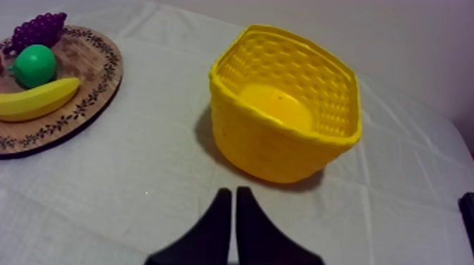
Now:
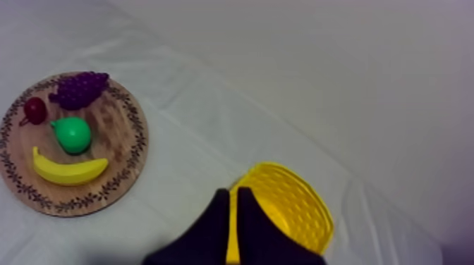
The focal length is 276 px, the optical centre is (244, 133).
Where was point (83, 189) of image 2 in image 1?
[54, 115]
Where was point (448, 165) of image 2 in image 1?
[426, 24]
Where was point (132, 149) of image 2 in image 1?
[105, 67]
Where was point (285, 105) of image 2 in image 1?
[250, 14]
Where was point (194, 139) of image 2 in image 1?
[170, 51]
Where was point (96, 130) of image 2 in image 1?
[60, 65]
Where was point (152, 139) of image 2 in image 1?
[124, 57]
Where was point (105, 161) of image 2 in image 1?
[76, 80]
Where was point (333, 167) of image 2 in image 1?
hidden
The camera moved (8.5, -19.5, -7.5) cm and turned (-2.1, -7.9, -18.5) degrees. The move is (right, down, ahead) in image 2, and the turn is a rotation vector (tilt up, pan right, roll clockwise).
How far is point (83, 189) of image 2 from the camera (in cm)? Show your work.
Same point in image 1: (54, 115)
Lens distortion: too large to triangulate
Depth ≈ 38.7 cm
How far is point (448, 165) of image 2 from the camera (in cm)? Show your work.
Same point in image 1: (426, 24)
Lens distortion: too large to triangulate
Depth ≈ 52.3 cm
